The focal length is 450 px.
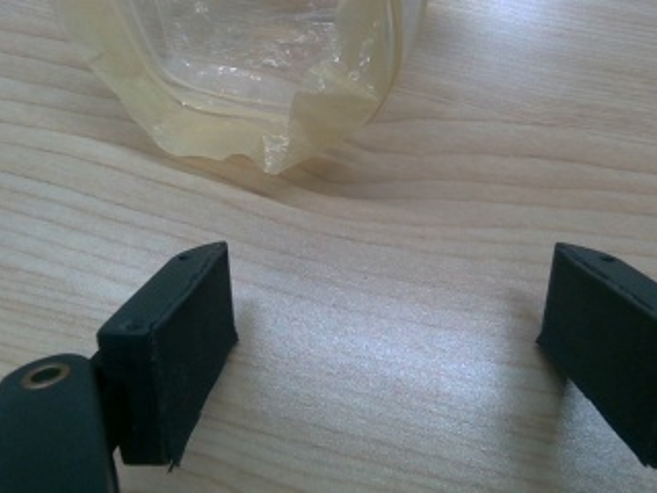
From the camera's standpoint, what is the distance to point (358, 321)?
0.11m

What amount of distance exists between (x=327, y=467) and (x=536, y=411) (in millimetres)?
47

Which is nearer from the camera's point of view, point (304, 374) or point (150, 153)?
point (304, 374)

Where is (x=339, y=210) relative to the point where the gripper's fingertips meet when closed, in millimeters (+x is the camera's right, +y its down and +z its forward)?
(-11, -16, 11)

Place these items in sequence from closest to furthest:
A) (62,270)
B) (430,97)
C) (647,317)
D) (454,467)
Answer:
(647,317) < (454,467) < (62,270) < (430,97)

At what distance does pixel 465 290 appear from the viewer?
109 millimetres

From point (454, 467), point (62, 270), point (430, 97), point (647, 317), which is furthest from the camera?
point (430, 97)

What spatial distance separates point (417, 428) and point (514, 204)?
6.5cm

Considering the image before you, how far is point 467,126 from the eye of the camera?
0.443 ft

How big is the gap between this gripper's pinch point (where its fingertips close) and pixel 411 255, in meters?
0.009

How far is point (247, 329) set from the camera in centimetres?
10.7

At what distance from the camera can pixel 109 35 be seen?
162mm

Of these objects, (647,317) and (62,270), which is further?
(62,270)

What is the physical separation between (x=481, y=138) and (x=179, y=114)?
0.09m

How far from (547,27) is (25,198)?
0.18 meters

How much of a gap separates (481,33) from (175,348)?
0.488 ft

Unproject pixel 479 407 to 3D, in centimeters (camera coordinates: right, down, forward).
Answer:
(3.3, 3.5, 9.6)

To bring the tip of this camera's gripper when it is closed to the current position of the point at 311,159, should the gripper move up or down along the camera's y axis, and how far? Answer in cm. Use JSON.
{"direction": "up", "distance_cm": 3.2}

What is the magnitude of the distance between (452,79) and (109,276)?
0.390 ft

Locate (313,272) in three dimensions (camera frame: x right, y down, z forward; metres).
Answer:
(-0.004, 0.007, 0.114)

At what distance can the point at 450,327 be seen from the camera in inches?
4.13

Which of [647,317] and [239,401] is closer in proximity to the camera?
[647,317]

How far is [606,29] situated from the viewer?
155mm

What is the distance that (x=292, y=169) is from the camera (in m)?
0.13

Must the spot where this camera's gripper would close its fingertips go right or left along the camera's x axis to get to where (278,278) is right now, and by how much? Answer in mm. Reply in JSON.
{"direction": "left", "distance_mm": 27}

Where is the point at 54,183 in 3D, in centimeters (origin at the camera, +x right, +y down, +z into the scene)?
(-7.8, -1.8, 13.1)

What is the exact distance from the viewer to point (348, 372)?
101 mm
